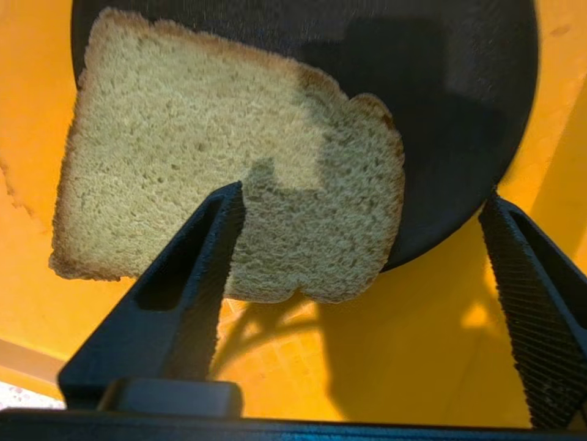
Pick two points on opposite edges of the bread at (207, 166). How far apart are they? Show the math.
Real size ≈ 13.4 cm
Edges: (67, 139), (401, 204)
Size in the image = √((401 − 67)² + (204 − 139)²) = 340 px
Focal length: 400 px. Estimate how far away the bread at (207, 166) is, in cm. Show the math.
Distance from the camera = focal length × real size ÷ size in the image = 400 × 13.4 ÷ 340 = 15.8 cm
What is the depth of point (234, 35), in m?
0.174
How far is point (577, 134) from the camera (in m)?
0.195
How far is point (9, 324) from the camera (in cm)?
19.0
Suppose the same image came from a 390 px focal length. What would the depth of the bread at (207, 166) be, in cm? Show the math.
Distance from the camera = focal length × real size ÷ size in the image = 390 × 13.4 ÷ 340 = 15.4 cm
